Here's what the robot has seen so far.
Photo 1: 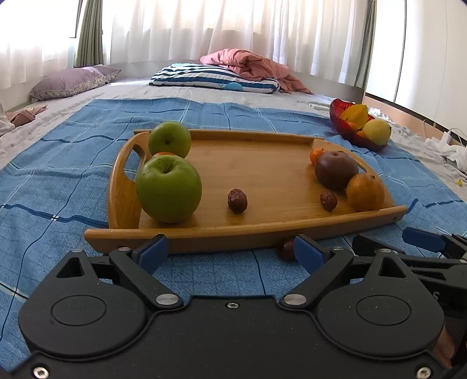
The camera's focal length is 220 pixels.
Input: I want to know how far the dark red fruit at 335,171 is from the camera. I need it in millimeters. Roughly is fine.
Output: 270 mm.
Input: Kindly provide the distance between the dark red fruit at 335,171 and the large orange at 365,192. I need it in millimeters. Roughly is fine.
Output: 56 mm.
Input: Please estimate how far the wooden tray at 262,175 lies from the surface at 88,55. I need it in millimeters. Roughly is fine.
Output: 1634 mm.
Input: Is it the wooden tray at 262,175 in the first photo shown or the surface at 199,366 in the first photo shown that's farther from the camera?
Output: The wooden tray at 262,175 in the first photo shown.
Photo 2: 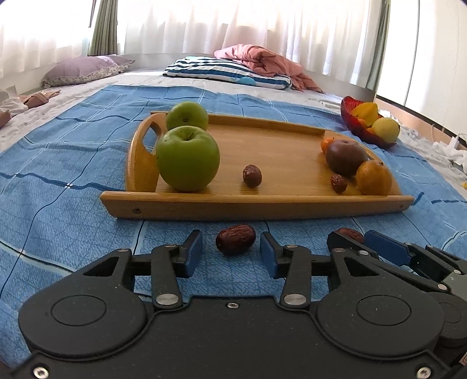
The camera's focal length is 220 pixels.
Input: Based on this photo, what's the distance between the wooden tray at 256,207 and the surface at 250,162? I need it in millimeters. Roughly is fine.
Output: 107 mm.
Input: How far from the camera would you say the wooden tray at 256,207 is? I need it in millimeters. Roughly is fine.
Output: 185 mm.
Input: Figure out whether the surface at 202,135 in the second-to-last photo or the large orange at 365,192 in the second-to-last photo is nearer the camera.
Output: The large orange at 365,192 in the second-to-last photo.
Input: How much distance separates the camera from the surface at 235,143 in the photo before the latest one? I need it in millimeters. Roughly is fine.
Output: 382 mm.
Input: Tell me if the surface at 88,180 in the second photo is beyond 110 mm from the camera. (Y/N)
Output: Y.
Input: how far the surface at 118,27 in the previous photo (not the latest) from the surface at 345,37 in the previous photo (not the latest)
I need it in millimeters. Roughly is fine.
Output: 1865 mm.
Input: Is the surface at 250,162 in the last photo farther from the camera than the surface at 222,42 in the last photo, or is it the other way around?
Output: The surface at 222,42 in the last photo.
